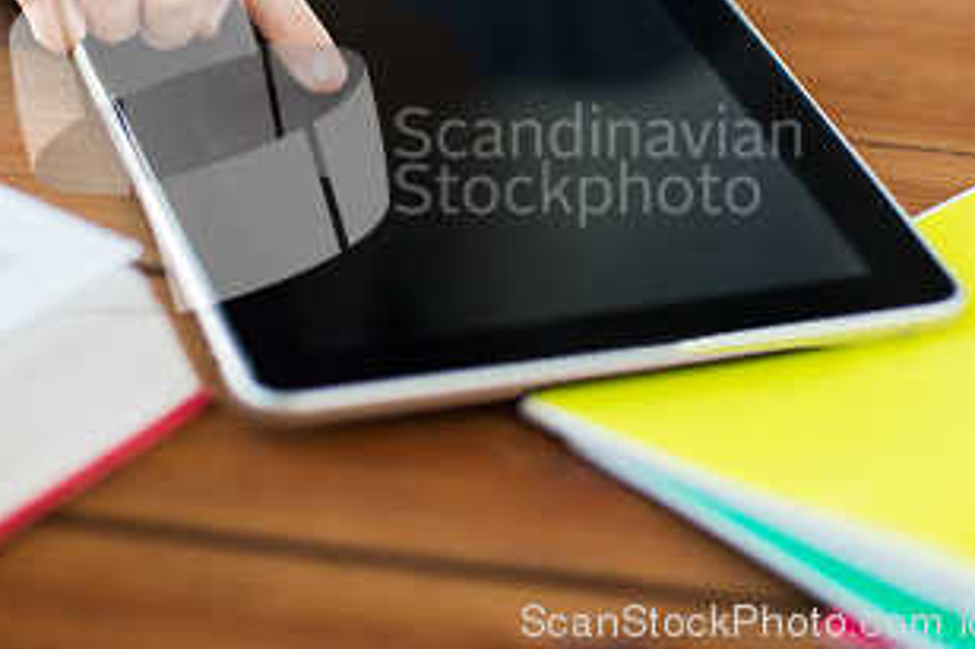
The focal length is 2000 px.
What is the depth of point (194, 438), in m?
0.50
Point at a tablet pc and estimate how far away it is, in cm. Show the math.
Position in the image: (549, 188)
Edges: (144, 194), (878, 182)
Size in the image = √((878 - 144)² + (194 - 182)²) = 734 px
Physical size ≈ 19.9 cm
Depth = focal length · physical size / size in the image = 2000 · 19.9 / 734 = 54.2 cm
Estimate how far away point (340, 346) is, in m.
0.50
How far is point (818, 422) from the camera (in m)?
0.50
